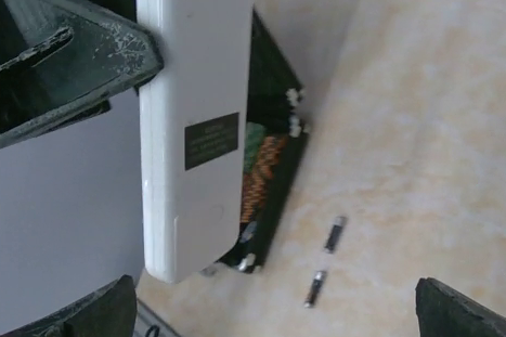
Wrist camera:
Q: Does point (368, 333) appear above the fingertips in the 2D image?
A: No.
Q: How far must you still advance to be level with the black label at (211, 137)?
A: Approximately 6.6 cm.
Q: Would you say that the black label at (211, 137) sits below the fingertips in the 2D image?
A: No.
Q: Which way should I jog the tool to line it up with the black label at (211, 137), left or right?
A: Left.
